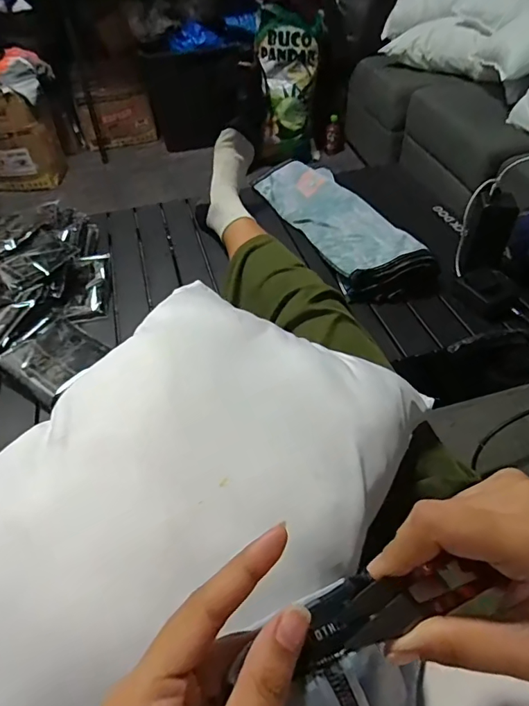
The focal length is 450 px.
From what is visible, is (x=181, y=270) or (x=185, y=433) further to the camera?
(x=181, y=270)

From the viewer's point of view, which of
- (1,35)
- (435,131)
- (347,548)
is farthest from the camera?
(1,35)

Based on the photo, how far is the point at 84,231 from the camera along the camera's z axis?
2.820 feet

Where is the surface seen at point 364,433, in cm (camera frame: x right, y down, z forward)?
(8.4, 6.7, 37.6)

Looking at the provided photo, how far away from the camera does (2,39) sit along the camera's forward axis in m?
2.21

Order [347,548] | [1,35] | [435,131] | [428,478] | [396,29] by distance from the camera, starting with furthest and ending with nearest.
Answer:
1. [1,35]
2. [396,29]
3. [435,131]
4. [428,478]
5. [347,548]

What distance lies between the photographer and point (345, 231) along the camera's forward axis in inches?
33.05

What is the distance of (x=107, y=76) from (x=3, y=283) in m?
1.89

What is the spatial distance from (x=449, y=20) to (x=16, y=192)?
1885 mm

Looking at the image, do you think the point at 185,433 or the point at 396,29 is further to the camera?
the point at 396,29

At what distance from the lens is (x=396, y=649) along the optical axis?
178 mm

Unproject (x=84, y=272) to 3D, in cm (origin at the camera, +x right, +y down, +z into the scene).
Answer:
(-32.2, -14.5, 80.0)

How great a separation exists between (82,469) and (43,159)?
82.11 inches

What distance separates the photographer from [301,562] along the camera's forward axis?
0.974ft

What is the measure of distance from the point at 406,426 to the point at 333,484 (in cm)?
13.2

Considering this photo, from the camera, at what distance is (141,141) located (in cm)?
237.3

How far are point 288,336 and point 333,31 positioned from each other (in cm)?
192.9

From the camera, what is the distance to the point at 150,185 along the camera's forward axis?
2.12 meters

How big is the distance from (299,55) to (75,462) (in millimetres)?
1962

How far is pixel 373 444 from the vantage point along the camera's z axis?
37.9cm

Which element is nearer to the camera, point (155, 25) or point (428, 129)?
point (428, 129)

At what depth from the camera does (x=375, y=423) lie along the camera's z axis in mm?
389

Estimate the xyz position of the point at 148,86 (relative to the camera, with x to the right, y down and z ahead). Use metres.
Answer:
(-0.546, -1.257, 2.103)
